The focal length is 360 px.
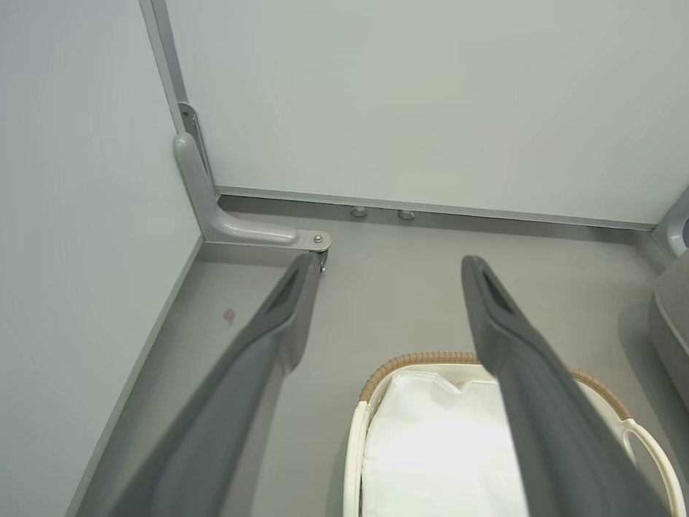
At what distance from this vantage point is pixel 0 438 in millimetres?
267

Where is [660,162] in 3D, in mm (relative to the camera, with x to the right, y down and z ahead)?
(589, -178, 586)

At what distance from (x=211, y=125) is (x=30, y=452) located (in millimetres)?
481

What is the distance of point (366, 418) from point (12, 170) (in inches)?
13.85

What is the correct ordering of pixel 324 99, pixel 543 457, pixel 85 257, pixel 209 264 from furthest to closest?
pixel 209 264 → pixel 324 99 → pixel 85 257 → pixel 543 457

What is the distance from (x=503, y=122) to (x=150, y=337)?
607 millimetres

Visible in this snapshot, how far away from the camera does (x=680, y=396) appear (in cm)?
46.9

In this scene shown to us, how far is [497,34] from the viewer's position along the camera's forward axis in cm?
46.4

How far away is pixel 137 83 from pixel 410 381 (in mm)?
439

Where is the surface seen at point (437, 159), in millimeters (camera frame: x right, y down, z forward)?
(167, -177, 616)

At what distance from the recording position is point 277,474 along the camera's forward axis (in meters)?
0.445

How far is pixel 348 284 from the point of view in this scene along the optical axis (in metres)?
0.646

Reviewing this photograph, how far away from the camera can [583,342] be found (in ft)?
1.888

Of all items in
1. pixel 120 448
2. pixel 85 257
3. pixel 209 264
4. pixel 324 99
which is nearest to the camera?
pixel 85 257

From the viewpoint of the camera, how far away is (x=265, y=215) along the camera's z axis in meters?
0.759

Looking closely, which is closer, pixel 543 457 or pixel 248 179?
pixel 543 457

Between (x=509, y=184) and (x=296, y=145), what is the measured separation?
0.401m

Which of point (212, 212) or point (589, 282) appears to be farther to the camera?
point (589, 282)

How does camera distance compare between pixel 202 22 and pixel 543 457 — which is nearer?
pixel 543 457

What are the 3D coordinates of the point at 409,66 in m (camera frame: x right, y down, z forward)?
(0.097, -0.285, 0.506)

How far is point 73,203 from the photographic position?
0.319 metres

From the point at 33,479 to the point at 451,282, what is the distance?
0.596 metres

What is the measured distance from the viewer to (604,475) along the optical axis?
0.158 ft
